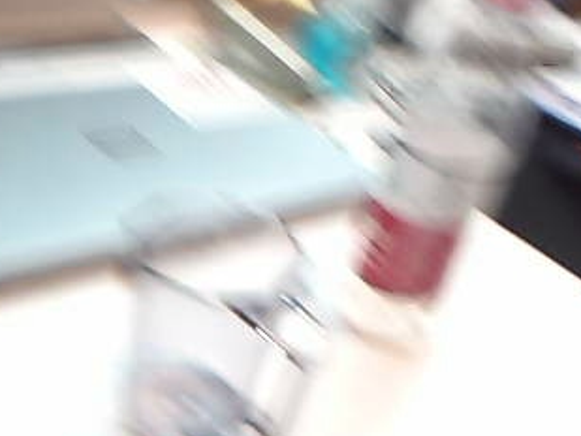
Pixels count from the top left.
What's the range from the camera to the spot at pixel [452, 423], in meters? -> 0.456 m
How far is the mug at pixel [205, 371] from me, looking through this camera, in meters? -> 0.367 m
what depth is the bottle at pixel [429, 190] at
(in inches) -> 17.5 in
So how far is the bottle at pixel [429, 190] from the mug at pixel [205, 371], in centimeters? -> 15.6 cm
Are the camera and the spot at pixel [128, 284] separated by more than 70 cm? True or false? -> false
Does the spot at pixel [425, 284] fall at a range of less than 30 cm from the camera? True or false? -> false
